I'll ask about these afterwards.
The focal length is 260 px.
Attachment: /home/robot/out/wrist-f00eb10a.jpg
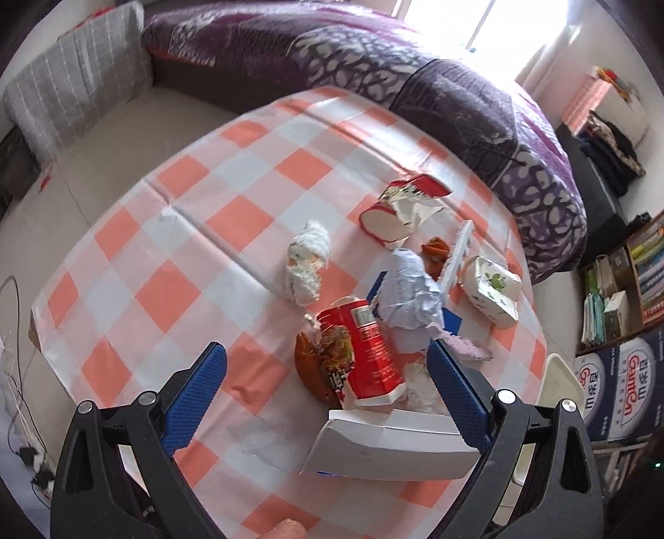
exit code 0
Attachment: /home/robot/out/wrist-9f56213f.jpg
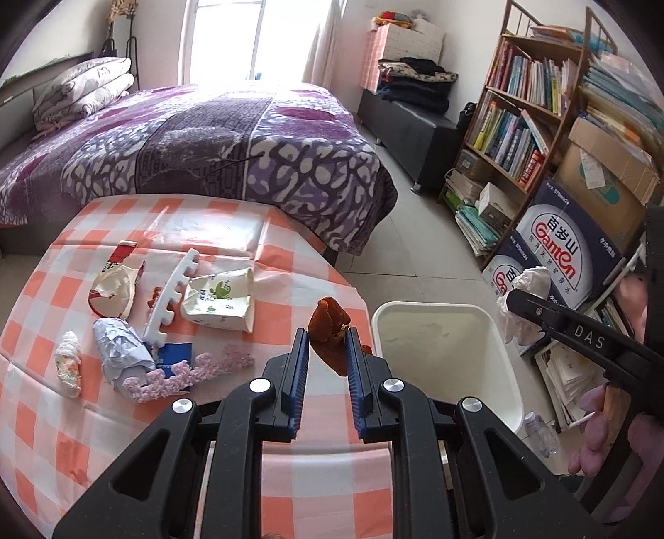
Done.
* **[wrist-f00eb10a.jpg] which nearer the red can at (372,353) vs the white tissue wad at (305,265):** red can
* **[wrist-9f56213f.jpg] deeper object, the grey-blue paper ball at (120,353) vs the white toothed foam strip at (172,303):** white toothed foam strip
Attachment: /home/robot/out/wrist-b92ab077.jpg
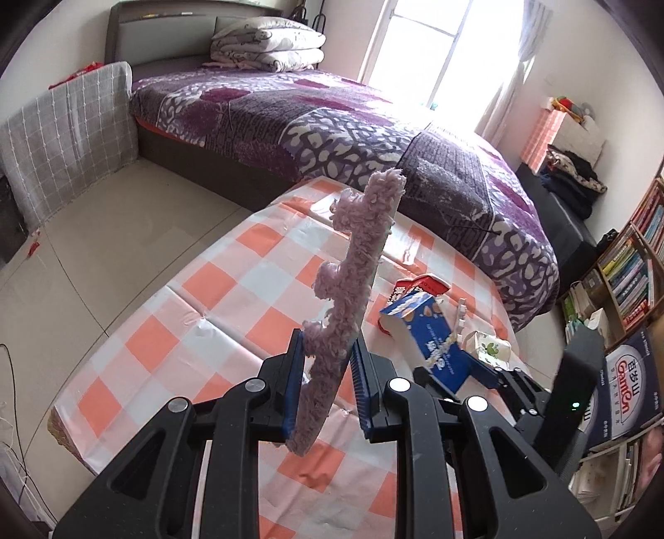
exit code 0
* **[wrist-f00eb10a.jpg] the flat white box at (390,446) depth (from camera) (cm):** 13.9
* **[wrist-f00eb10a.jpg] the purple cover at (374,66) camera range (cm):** 39.3
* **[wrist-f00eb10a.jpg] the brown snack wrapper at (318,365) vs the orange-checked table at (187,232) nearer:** brown snack wrapper
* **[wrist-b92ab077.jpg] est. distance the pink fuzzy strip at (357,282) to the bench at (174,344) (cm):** 25.4
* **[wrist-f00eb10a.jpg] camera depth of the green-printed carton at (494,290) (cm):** 26.3
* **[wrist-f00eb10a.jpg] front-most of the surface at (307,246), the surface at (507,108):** surface at (307,246)
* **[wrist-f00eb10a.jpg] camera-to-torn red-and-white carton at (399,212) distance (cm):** 25.3
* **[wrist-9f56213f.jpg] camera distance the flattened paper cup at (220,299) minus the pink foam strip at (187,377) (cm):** 7.0
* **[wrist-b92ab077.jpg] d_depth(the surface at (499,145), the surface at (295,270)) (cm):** 139.9
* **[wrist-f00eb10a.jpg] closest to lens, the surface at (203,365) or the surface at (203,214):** surface at (203,365)
